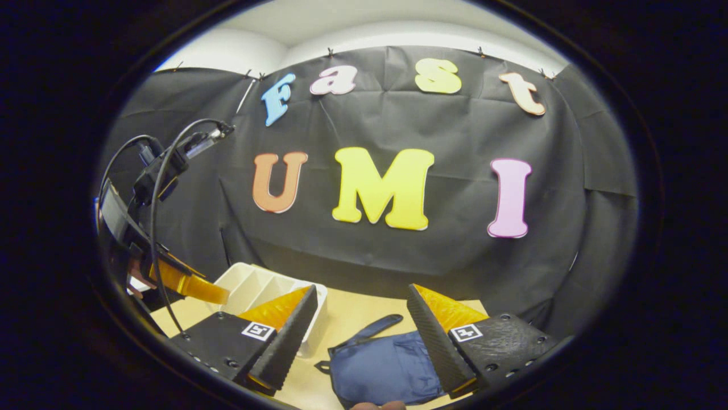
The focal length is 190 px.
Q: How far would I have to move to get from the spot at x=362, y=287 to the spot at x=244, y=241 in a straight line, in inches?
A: About 27 in.
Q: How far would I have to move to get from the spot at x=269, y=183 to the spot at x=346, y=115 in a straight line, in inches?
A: About 18 in.
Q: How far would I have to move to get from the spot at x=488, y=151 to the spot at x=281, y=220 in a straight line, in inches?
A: About 35 in.
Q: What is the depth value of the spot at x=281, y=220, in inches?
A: About 30 in.
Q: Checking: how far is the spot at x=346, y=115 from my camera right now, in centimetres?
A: About 66 cm.
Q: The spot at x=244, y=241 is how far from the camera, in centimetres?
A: About 87 cm.
